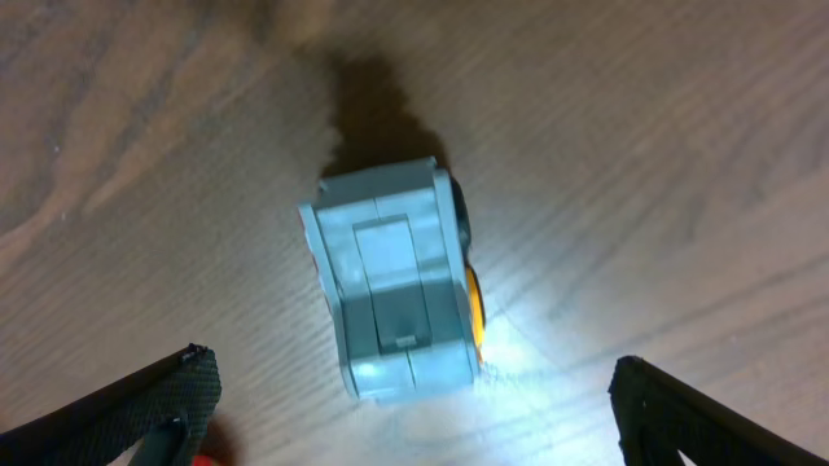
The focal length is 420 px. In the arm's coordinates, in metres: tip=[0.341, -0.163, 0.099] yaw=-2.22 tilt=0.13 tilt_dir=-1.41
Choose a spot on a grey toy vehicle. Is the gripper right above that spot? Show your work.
Grey toy vehicle: pixel (386, 220)
Spot straight below the gripper: (398, 294)
Error right in the picture ~ -0.003 m
Error up in the picture ~ 0.024 m
Picture right, in the arm's axes = (cos(yaw), sin(yaw)) = (cos(-2.22), sin(-2.22)) = (-0.605, -0.797)
Picture up, in the arm's axes = (-sin(yaw), cos(yaw)) = (0.797, -0.605)
Move = error right * picture right + error up * picture up = -0.003 * (-0.605, -0.797) + 0.024 * (0.797, -0.605) = (0.021, -0.012) m
Goal = tip + move = (0.341, -0.163) + (0.021, -0.012) = (0.362, -0.175) m
Length of the move = sqrt(0.021**2 + (-0.012)**2) = 0.024 m
Lined up (within 0.02 m)? 0.024 >= 0.02, so no
